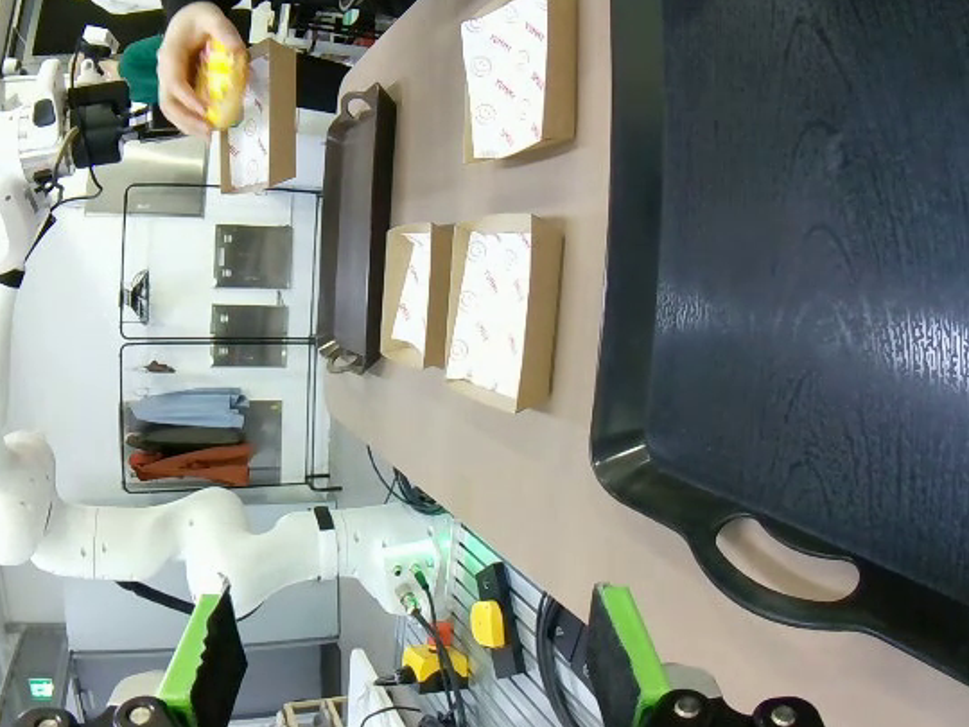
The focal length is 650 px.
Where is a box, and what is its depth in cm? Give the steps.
Location: (501, 331)
Opposite edges: (497, 407), (510, 214)
Span in the image = √((510 - 497)² + (407 - 214)²) = 193 px
Real span ≈ 14.9 cm
Depth = focal length × real span / span in the image = 650 × 14.9 / 193 = 50.2 cm
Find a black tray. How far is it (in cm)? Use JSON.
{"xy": [343, 300], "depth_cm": 96.9}
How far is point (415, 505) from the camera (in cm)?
100.9
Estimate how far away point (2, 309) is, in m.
0.641
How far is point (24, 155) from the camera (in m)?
0.535
